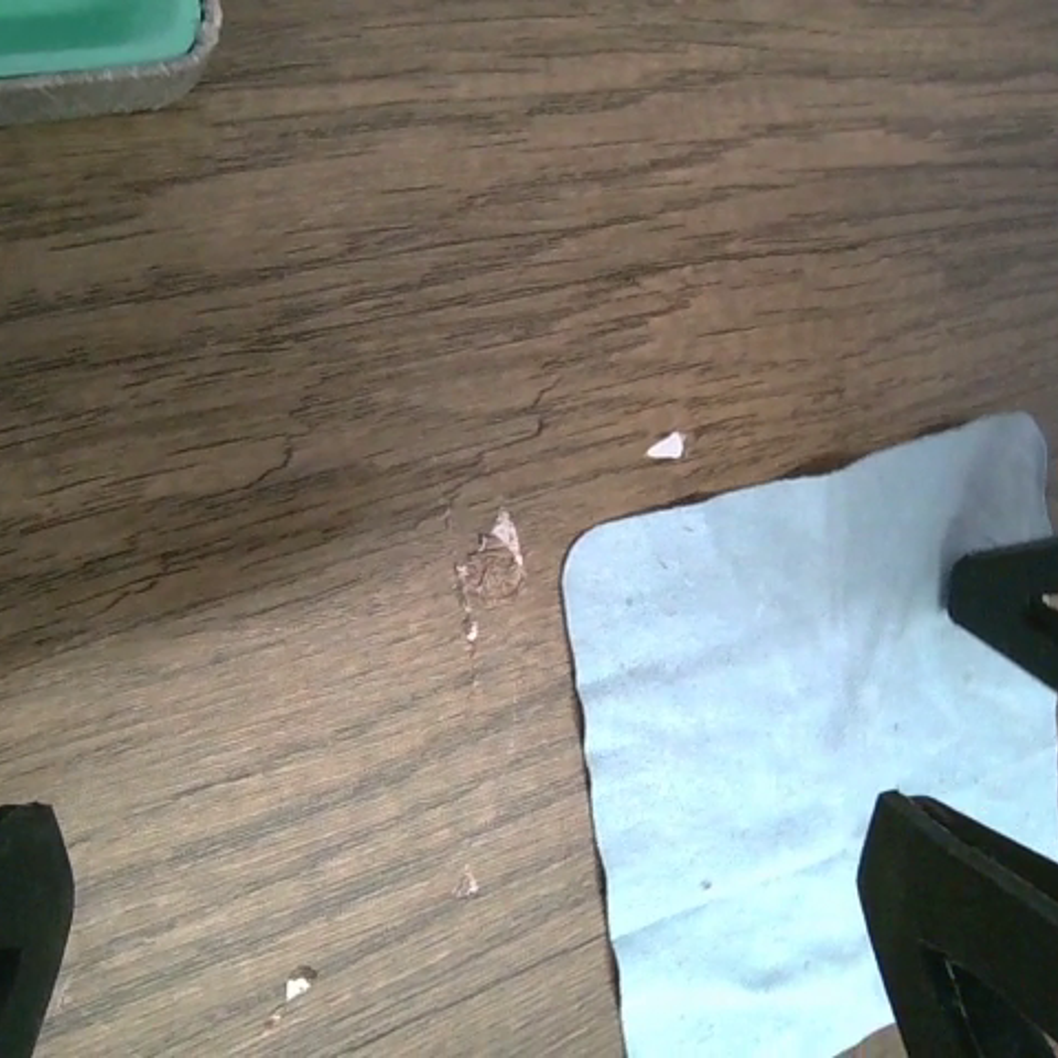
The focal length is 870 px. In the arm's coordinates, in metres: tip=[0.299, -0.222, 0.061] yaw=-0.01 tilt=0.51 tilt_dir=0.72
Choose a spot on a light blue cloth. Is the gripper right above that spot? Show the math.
Light blue cloth: pixel (776, 673)
Going straight down, the gripper lands at: (341, 716)
Gap right in the image: about 0.093 m
Gap up in the image: about -0.003 m
Image right, in the arm's axes = (cos(yaw), sin(yaw)) = (cos(-0.01), sin(-0.01)) = (1.000, -0.010)
Image up, in the arm's axes = (-sin(yaw), cos(yaw)) = (0.010, 1.000)
Move = gap right * image right + gap up * image up = 0.093 * (1.000, -0.010) + (-0.003) * (0.010, 1.000) = (0.093, -0.004) m
Target = tip + move = (0.299, -0.222) + (0.093, -0.004) = (0.392, -0.226) m
Length of the move = sqrt(0.093^2 + (-0.004)^2) = 0.093 m
Lined up (within 0.02 m)? 0.093 >= 0.02, so no
